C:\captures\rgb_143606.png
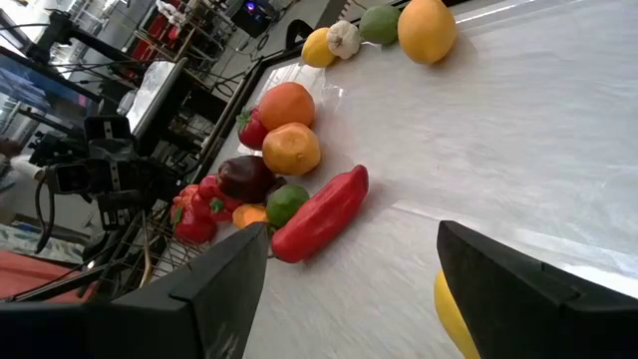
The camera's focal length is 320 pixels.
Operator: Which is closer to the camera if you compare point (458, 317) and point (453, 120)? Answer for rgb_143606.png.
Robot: point (458, 317)
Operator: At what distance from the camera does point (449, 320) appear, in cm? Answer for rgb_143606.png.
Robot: about 16.6 centimetres
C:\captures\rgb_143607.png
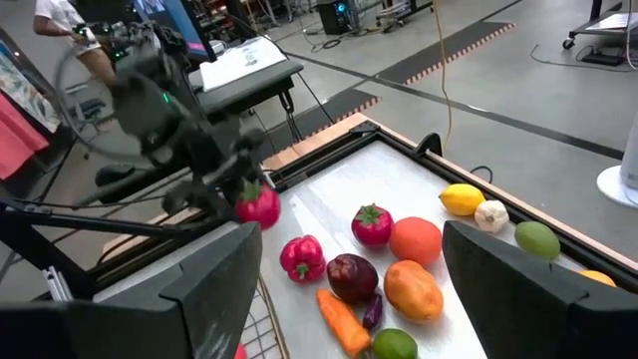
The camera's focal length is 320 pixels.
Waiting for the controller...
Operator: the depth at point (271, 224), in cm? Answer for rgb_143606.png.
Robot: about 37.2 centimetres
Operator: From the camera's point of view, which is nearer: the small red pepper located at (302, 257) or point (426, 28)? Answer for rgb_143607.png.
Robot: the small red pepper located at (302, 257)
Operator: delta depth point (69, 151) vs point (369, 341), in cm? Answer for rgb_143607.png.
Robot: about 372.3 centimetres
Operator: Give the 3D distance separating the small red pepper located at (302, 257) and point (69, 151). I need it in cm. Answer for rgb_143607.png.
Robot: about 490.4 centimetres
